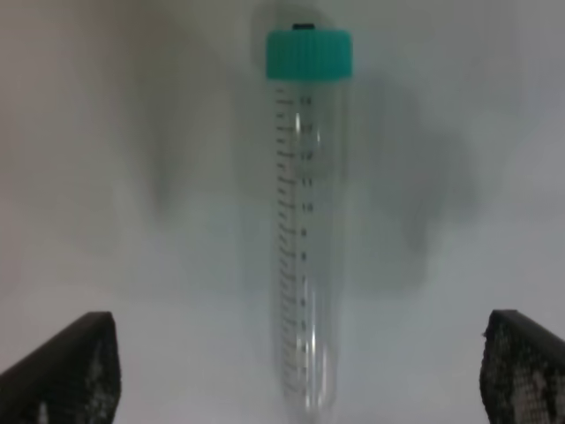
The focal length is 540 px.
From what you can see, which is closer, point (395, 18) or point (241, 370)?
point (395, 18)

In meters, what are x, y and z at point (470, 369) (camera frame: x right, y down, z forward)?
(0.057, 0.048, 0.168)

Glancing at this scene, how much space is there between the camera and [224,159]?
0.153m

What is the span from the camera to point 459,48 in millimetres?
147

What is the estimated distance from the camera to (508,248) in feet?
0.523

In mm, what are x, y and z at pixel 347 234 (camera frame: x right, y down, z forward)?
(19, 6, 158)

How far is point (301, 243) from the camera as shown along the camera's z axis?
159 millimetres

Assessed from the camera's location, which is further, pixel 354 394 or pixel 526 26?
pixel 354 394

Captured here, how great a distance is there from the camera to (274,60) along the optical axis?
0.137 meters

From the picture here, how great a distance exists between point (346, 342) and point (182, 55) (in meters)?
0.097

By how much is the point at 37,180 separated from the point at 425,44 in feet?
0.376

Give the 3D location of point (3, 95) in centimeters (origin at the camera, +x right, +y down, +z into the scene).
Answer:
(-7.7, -3.2, 14.9)

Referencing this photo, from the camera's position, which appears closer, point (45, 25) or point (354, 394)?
point (45, 25)

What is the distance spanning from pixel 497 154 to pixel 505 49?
2.8 centimetres

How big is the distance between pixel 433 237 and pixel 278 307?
0.051 metres

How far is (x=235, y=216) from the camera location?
15.7cm

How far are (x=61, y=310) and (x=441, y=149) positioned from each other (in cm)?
12.2

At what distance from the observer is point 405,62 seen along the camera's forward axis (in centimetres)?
14.8

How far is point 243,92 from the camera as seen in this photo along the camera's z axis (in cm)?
14.9

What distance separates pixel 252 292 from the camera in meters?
0.162

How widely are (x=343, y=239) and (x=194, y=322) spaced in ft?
0.170
